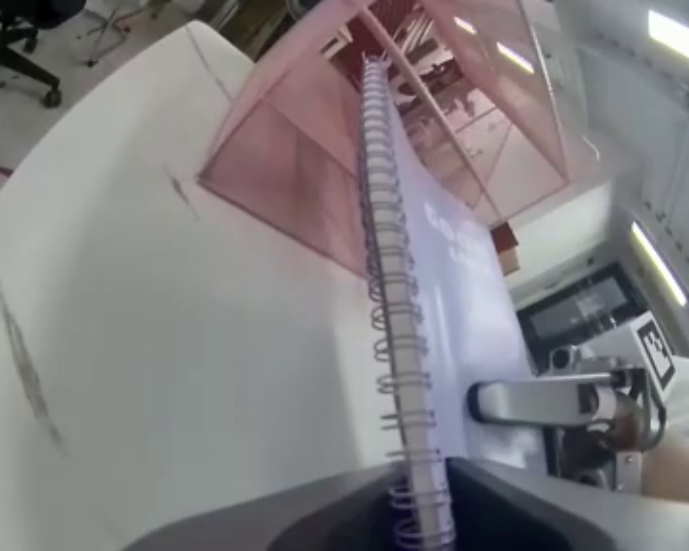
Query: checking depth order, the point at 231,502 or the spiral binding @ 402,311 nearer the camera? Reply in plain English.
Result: Measured from the camera, the closer of the point at 231,502 and the spiral binding @ 402,311 is the spiral binding @ 402,311.
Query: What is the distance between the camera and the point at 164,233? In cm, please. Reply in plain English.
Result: The point at 164,233 sits 17.7 cm from the camera.
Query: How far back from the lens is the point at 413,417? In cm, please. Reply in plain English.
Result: The distance from the camera to the point at 413,417 is 7.1 cm.
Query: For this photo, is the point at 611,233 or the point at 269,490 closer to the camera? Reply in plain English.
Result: Of the point at 611,233 and the point at 269,490, the lower depth value goes to the point at 269,490.
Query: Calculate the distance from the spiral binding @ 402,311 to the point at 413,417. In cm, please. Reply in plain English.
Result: A straight line from the spiral binding @ 402,311 to the point at 413,417 would be 3.1 cm long.
